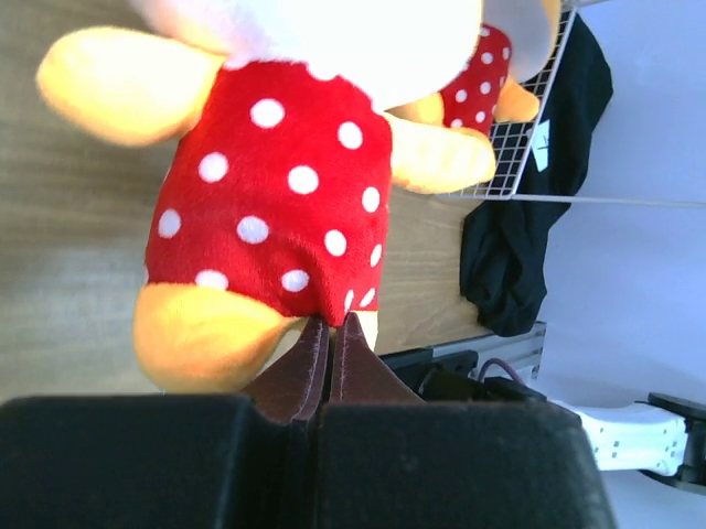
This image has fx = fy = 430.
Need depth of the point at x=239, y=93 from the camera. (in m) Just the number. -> 0.119
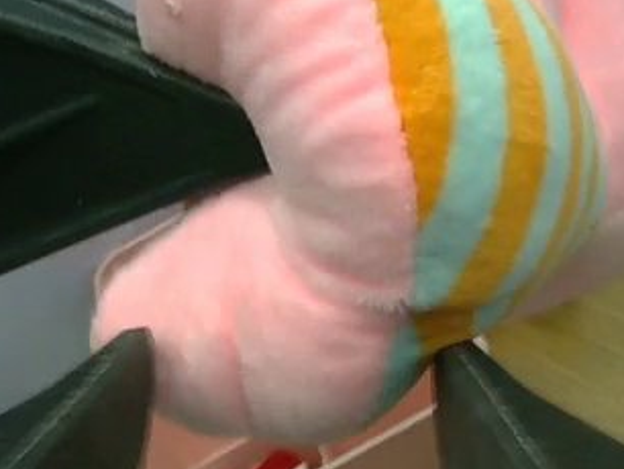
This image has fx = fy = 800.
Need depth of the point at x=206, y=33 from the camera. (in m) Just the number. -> 0.129
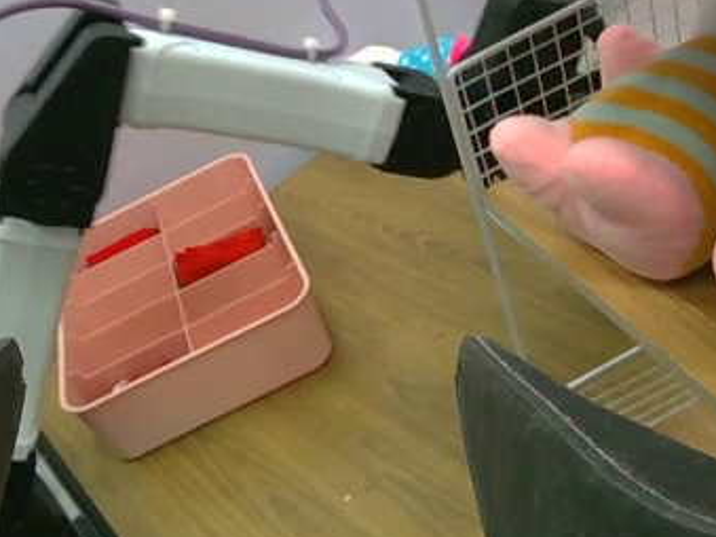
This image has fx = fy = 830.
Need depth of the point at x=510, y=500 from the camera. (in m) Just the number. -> 0.121
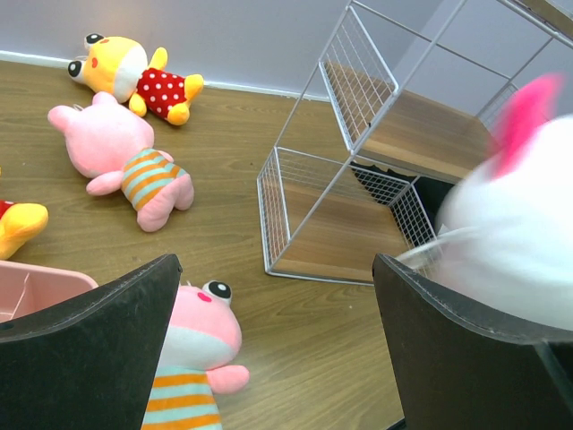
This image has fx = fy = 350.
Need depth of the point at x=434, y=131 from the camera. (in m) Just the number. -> 0.459
